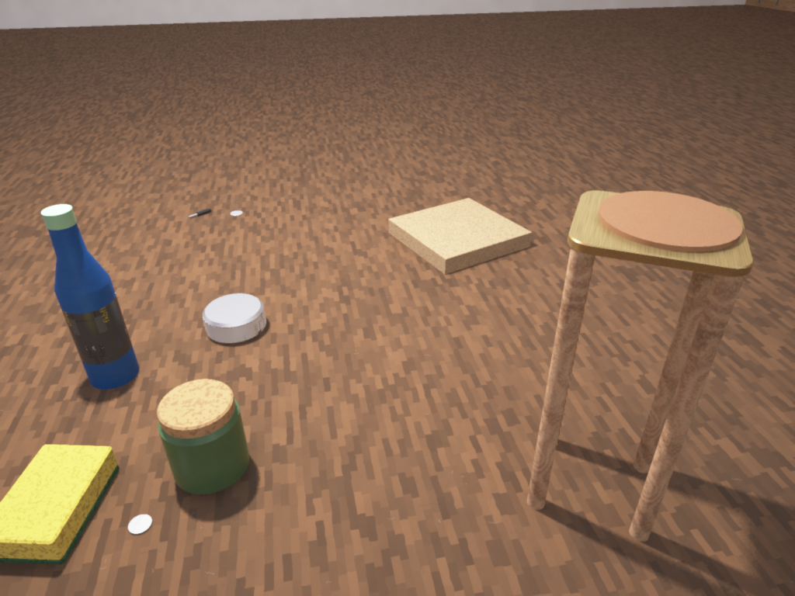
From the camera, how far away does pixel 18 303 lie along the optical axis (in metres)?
0.892

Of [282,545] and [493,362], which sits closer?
[282,545]

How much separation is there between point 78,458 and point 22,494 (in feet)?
0.179

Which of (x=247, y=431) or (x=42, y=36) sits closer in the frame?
(x=247, y=431)

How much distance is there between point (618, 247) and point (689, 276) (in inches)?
24.93

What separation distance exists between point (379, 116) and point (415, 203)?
68.2 cm

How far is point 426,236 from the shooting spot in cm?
100.9

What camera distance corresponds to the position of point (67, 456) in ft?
1.920

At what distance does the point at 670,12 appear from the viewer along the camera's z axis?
392.3 centimetres

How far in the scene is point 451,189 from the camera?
1269 mm

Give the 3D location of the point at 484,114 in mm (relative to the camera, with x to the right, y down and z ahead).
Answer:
(270, -573, 1788)

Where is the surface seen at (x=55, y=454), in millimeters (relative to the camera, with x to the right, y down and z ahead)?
(-351, 160, 588)

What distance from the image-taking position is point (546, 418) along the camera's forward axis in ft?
1.652

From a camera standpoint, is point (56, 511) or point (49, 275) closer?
point (56, 511)

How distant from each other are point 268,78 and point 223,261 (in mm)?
1501

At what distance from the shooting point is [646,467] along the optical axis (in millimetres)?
598

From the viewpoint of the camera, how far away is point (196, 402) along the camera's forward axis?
22.13 inches
